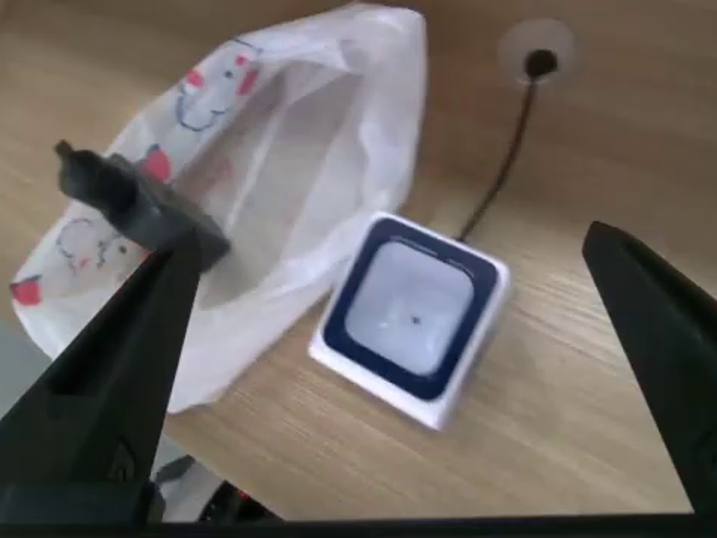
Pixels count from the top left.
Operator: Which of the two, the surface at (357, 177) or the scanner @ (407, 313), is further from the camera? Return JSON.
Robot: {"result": "surface at (357, 177)"}
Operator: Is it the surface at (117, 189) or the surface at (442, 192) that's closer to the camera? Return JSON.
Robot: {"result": "surface at (117, 189)"}
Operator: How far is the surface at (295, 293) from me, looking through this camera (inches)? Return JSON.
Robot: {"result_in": 13.2}
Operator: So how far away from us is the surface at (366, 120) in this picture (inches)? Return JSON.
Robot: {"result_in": 13.2}
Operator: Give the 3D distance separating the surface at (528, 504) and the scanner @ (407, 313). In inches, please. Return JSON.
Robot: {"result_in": 5.6}
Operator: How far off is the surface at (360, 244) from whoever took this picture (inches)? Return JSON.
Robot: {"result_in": 12.0}
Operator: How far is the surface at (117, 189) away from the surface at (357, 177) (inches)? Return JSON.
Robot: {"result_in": 6.7}
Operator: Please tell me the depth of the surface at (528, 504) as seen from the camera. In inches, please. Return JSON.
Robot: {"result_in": 12.0}
